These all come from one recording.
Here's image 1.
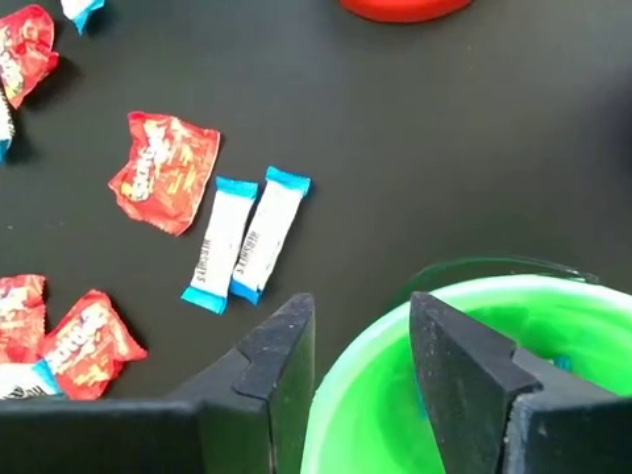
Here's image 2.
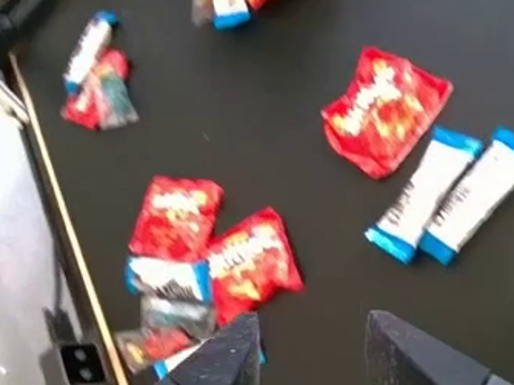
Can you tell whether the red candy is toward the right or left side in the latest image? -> right
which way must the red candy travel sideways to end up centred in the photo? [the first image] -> right
